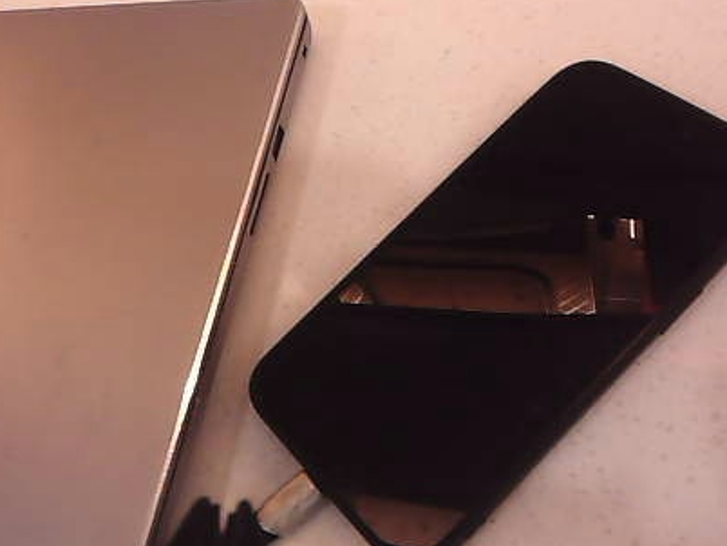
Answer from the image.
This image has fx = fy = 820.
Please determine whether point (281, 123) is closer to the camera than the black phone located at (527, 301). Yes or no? No
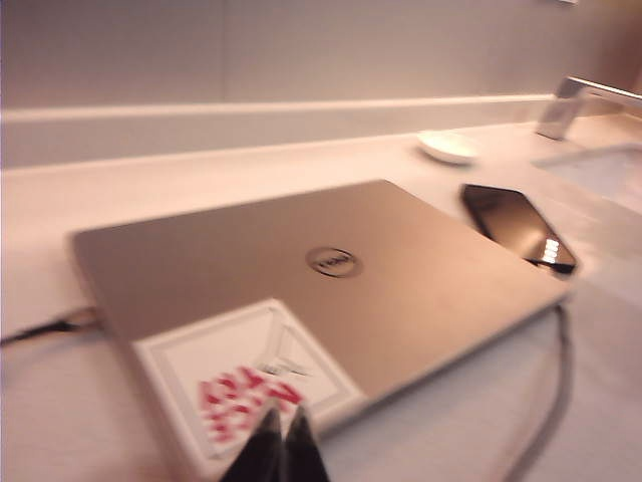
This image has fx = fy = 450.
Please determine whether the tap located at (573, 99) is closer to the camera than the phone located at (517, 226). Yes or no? No
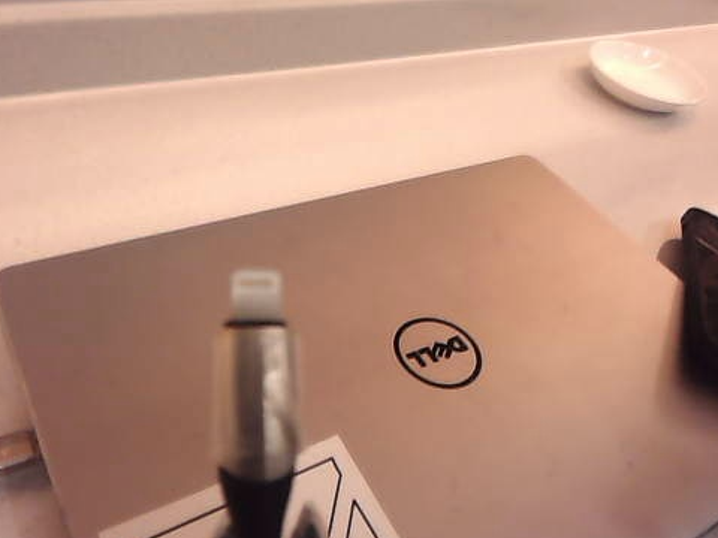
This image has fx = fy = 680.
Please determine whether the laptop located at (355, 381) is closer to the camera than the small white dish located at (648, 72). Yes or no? Yes
